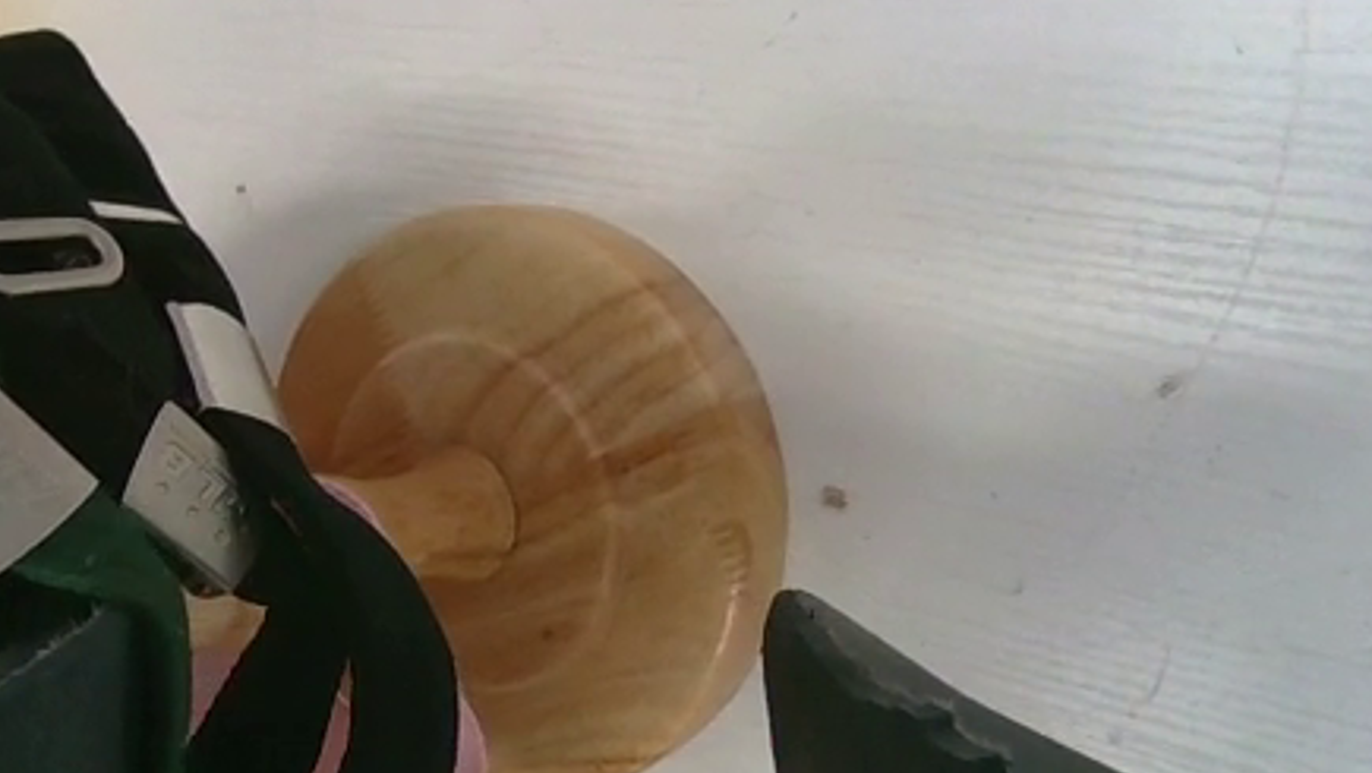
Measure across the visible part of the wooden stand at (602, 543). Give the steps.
Actual span ≈ 14.5 cm
Endpoints: (423, 221), (704, 725)
Apparent span = sqrt((704 - 423)^2 + (725 - 221)^2) = 577 px
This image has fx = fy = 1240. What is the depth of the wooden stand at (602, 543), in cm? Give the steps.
Distance = focal length * actual span / apparent span = 1240 * 14.5 / 577 = 31.2 cm
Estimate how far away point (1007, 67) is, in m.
0.250
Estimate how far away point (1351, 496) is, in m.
0.225
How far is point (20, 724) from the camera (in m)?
0.106
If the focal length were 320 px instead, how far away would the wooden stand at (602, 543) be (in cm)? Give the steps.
Distance = focal length * actual span / apparent span = 320 * 14.5 / 577 = 8.0 cm
